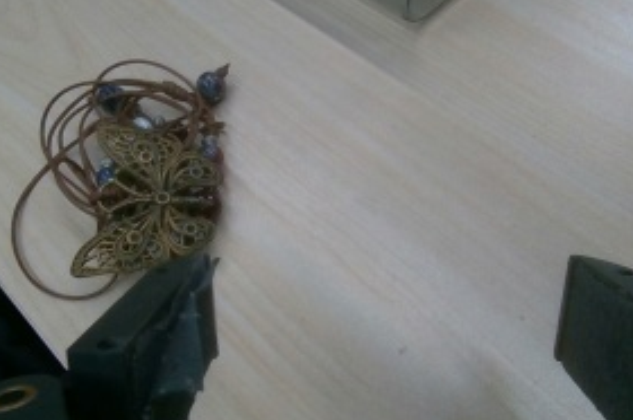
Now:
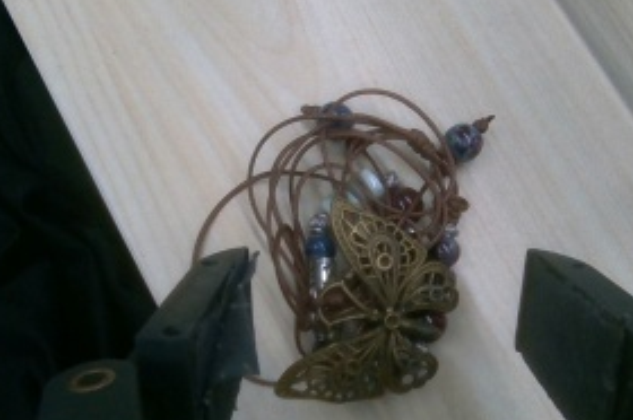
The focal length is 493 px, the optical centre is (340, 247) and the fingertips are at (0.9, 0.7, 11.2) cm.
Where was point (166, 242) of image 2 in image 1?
out of view
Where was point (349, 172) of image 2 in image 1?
[122, 122]
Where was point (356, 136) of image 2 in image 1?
[121, 95]
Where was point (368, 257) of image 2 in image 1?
[131, 156]
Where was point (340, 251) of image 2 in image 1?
[113, 163]
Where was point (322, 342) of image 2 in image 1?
[104, 225]
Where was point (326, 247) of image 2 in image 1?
[111, 171]
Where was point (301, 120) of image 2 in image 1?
[72, 89]
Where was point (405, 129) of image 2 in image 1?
[158, 82]
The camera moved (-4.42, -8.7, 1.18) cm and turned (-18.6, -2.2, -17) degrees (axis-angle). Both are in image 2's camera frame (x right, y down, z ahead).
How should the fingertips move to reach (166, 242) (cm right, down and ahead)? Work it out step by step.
In image 1: out of view, so can't triangulate
Depth ≈ 13.1 cm
Right of the camera = (x − centre x) × depth / focal length = (166 − 340) × 13.1 / 493 = -4.6 cm
Down from the camera = (y − centre y) × depth / focal length = (242 − 247) × 13.1 / 493 = -0.1 cm
Offset = (right, down, depth) − fingertips = (-4.6, -0.1, 13.1) − (0.9, 0.7, 11.2) = (-5.5, -0.8, 1.9) cm
Between the fingers? no
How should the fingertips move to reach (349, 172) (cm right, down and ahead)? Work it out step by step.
In image 1: (122, 122)
Lens distortion: small
With the camera's turn undone = (122, 122) rotated by (18.6, 2.2, 17) degrees = (187, -135)
Disparity in y = -135 − 172 = -307 px
Pixels from centre = -135 − 247 = -382 px
Depth = (focal length × move down − pixels from centre × move ahead) / disparity = (493 × (-8.7) − (-382) × 1.18) / (-307) = (-4289.1 − (-450.76)) / (-307) = -3838.34 / (-307) = 12.5 cm
Right of the camera = (x − centre x) × depth / focal length = (349 − 340) × 12.5 / 493 = 0.2 cm
Down from the camera = (y − centre y) × depth / focal length = (172 − 247) × 12.5 / 493 = -1.9 cm
Offset = (right, down, depth) − fingertips = (0.2, -1.9, 12.5) − (0.9, 0.7, 11.2) = (-0.7, -2.6, 1.3) cm
Between the fingers? no
